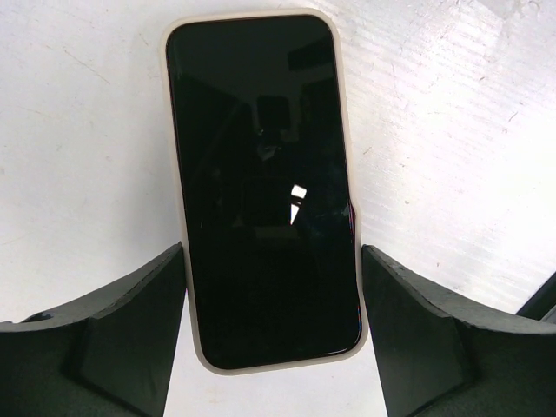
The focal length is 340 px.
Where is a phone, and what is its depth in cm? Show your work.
Location: (254, 86)
Endpoints: (179, 200), (351, 180)
Apparent size = √((351 − 179)² + (200 − 180)²) = 173 px
Actual size ≈ 7.2 cm
Depth = focal length × actual size / apparent size = 340 × 7.2 / 173 = 14.2 cm
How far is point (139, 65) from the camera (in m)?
0.158
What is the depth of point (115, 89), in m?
0.162
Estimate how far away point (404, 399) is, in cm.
9.6
